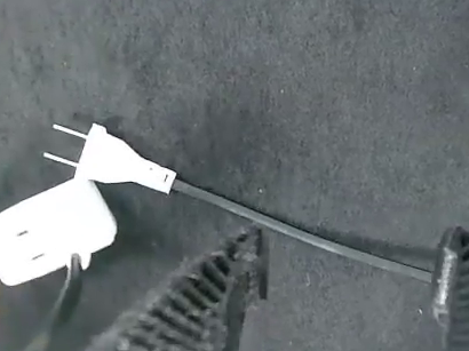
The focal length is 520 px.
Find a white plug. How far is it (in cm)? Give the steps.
Position in the image: (31, 239)
Edge pixels: (25, 199), (56, 269)
Size in pixels = √((56 - 25)² + (269 - 199)²) = 77 px
True size ≈ 3.4 cm
Depth = focal length × true size / size in pixels = 520 × 3.4 / 77 = 23.0 cm
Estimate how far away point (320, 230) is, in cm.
23.6
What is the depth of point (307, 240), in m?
0.237
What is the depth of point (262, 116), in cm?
22.1
